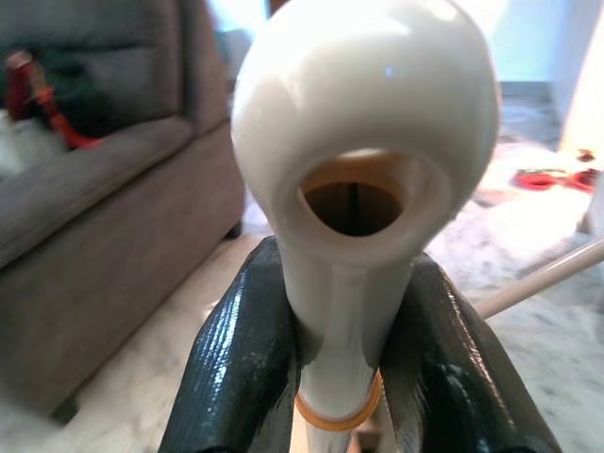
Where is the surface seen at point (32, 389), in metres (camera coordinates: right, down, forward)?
(-0.571, 0.348, 0.807)

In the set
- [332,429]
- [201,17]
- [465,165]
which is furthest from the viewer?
[201,17]

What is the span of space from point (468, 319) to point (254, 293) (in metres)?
0.036

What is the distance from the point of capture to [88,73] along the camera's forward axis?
0.904 meters

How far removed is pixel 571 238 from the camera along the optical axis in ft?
4.104

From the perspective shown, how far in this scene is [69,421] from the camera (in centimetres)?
90.7

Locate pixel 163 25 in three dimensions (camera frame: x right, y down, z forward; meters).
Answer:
(-0.339, -0.480, 0.926)

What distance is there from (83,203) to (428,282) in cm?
90.2

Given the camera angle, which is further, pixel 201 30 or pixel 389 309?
pixel 201 30

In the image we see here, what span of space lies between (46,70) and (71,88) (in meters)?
0.091

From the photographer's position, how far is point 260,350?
2.30 inches

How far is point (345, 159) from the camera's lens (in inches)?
2.63

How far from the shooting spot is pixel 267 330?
0.062 m

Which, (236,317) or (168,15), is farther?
(168,15)

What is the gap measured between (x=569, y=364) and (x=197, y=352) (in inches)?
42.39

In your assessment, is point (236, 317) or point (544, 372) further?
point (544, 372)

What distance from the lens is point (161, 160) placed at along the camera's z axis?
0.951m

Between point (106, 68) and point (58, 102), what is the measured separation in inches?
5.89

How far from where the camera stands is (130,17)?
89.0cm

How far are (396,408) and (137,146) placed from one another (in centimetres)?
94.5

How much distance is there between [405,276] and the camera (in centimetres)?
6.2

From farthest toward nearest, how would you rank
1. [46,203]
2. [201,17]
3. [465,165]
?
1. [201,17]
2. [46,203]
3. [465,165]

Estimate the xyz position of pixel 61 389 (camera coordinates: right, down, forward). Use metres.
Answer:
(-0.529, 0.361, 0.836)
